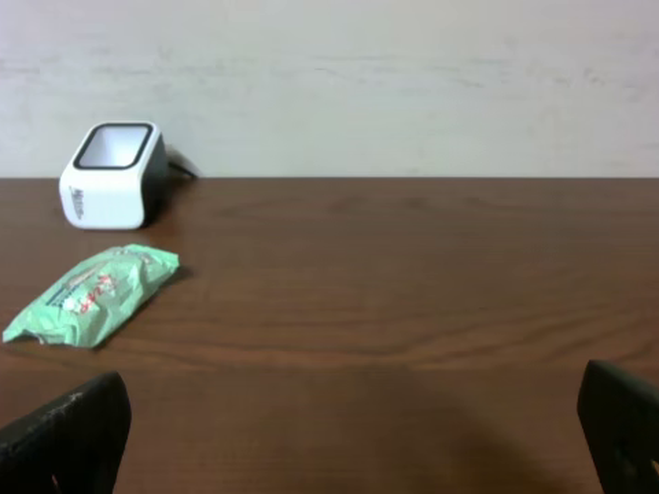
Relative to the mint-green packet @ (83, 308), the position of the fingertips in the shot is lower.
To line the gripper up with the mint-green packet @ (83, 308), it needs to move 19.4cm to the left.
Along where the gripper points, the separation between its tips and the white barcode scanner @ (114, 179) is 37.3cm.
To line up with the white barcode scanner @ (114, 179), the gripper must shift left.
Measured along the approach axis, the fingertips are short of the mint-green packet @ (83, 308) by 20.5cm.
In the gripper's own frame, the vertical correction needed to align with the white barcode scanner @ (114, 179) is 5.7cm down.
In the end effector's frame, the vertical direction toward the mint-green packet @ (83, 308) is down.
